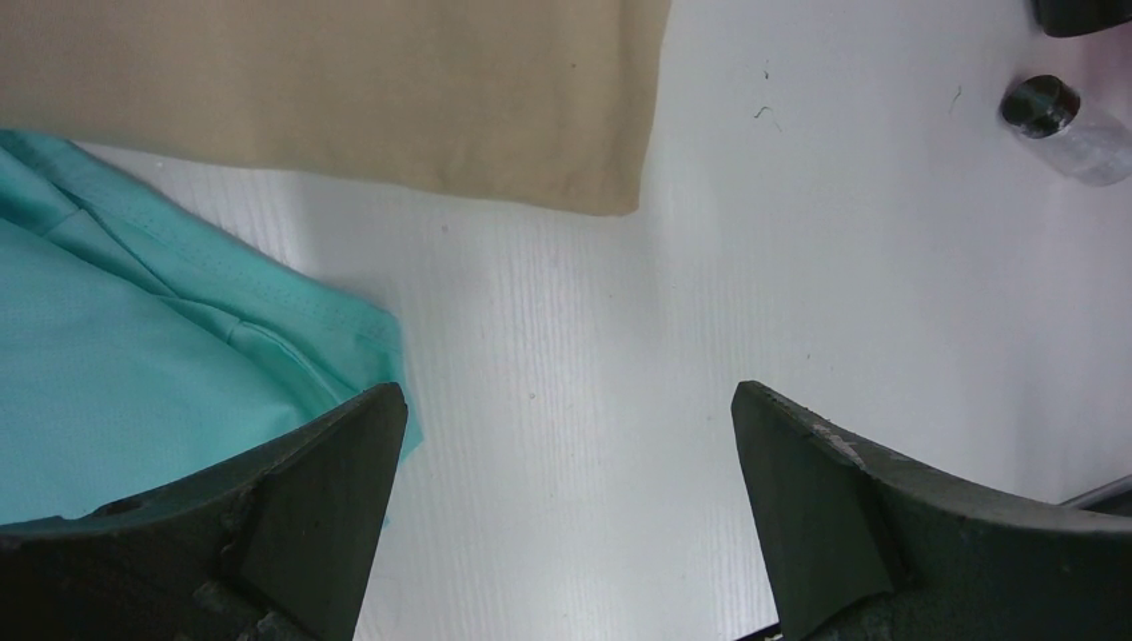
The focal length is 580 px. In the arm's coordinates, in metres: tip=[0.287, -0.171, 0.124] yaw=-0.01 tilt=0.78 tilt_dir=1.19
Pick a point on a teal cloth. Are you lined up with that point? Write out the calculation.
Teal cloth: pixel (178, 347)
Spot straight below the gripper: (480, 324)
Gap right in the picture ≈ -0.110 m
Gap up in the picture ≈ 0.002 m
Picture right, in the arm's axes = (cos(yaw), sin(yaw)) = (cos(-0.01), sin(-0.01)) = (1.000, -0.010)
Picture up, in the arm's axes = (-sin(yaw), cos(yaw)) = (0.010, 1.000)
Move = gap right × picture right + gap up × picture up = -0.110 × (1.000, -0.010) + 0.002 × (0.010, 1.000) = (-0.110, 0.003) m
Target = tip + move = (0.287, -0.171) + (-0.110, 0.003) = (0.177, -0.168) m
Distance to move = √((-0.110)² + 0.003²) = 0.110 m
Lined up (within 0.02 m)? 0.110 ≥ 0.02, so no
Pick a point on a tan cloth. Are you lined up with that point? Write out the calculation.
Tan cloth: pixel (481, 99)
Spot straight below the gripper: (480, 324)
Gap right in the picture ≈ -0.002 m
Gap up in the picture ≈ 0.091 m
Picture right, in the arm's axes = (cos(yaw), sin(yaw)) = (cos(-0.01), sin(-0.01)) = (1.000, -0.010)
Picture up, in the arm's axes = (-sin(yaw), cos(yaw)) = (0.010, 1.000)
Move = gap right × picture right + gap up × picture up = -0.002 × (1.000, -0.010) + 0.091 × (0.010, 1.000) = (-0.001, 0.091) m
Target = tip + move = (0.287, -0.171) + (-0.001, 0.091) = (0.286, -0.080) m
Distance to move = √((-0.001)² + 0.091²) = 0.091 m
Lined up (within 0.02 m)? 0.091 ≥ 0.02, so no
